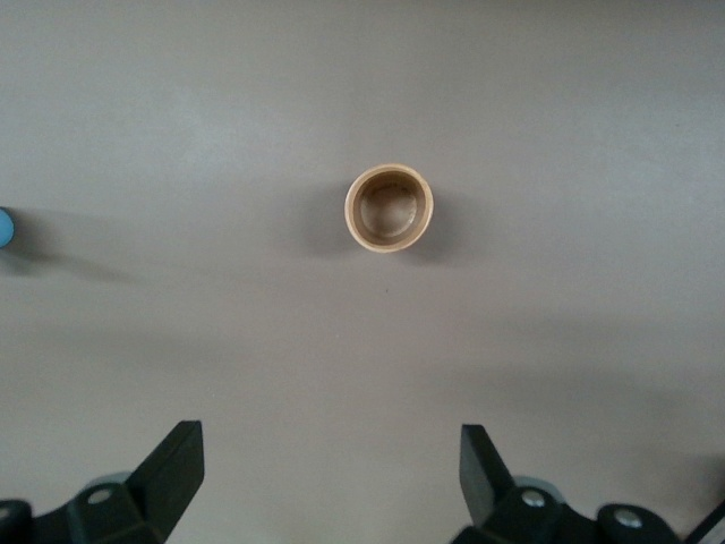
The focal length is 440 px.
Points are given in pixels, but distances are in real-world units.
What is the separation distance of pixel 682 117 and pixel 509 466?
0.47m

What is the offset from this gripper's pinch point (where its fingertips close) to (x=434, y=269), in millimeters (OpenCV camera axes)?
(96, -65, 376)

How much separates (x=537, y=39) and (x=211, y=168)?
0.41 m

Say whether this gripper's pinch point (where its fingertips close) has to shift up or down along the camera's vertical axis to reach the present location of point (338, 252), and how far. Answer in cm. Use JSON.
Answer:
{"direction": "up", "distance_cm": 8.7}

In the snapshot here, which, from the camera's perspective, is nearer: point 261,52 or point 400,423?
point 261,52

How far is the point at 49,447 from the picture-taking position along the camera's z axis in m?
0.61

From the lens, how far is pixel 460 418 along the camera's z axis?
0.57m

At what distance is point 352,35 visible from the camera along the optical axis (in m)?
0.50

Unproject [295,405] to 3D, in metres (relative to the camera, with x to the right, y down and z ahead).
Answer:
(-0.093, 0.174, 0.579)

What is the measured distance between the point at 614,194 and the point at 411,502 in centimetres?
47.2

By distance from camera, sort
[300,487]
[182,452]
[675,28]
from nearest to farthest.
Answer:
[182,452]
[675,28]
[300,487]

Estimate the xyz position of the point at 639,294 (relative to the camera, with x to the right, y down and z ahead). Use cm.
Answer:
(33.4, 2.5, 52.9)

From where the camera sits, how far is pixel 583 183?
51.3 centimetres

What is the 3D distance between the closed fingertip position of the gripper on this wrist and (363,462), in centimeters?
46.6

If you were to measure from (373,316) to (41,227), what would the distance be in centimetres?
44.4

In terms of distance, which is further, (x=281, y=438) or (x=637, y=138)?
(x=281, y=438)

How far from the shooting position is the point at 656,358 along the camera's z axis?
1.774 ft

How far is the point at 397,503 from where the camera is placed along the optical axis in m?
0.59

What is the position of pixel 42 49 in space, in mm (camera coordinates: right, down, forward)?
(-391, -272, 526)

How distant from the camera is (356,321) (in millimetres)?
556

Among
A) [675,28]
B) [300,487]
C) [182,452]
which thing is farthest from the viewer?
[300,487]

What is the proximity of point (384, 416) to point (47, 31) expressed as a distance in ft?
2.07

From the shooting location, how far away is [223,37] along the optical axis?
51.2 centimetres

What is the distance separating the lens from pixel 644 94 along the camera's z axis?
19.47 inches

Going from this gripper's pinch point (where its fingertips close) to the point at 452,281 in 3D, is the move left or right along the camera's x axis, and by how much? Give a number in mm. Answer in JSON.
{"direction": "right", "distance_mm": 118}

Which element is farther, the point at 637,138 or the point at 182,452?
the point at 637,138

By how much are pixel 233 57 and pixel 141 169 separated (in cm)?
17.9
